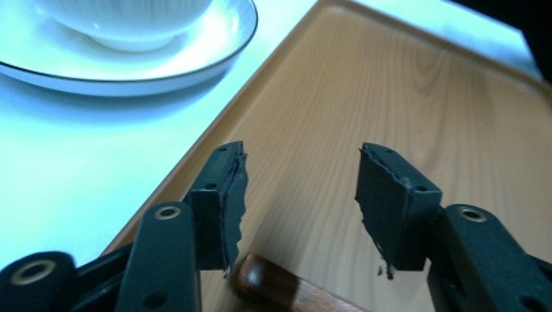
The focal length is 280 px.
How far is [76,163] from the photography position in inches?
5.25

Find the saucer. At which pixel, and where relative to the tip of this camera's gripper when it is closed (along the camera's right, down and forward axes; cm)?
(195, 52), offset (-6.5, -8.0, 8.3)

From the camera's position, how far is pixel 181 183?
13.1cm

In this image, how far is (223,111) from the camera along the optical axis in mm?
158

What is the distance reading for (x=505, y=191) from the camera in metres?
0.188

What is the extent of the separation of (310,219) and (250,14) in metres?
0.152

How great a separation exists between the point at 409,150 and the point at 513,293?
6.13 inches

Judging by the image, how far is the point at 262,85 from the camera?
0.195 m

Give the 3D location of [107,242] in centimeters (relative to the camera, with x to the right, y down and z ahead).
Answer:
(-6.9, 3.5, 11.5)

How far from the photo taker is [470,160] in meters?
0.200

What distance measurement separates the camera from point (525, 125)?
0.822ft

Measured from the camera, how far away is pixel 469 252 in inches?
2.21

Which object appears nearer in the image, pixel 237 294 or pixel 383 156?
pixel 383 156

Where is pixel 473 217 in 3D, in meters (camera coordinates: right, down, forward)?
(0.047, 0.015, 0.067)

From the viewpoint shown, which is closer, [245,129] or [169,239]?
[169,239]

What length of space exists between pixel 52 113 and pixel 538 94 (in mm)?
422

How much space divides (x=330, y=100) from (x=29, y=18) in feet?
0.649

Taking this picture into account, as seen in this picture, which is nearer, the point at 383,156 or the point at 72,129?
the point at 383,156
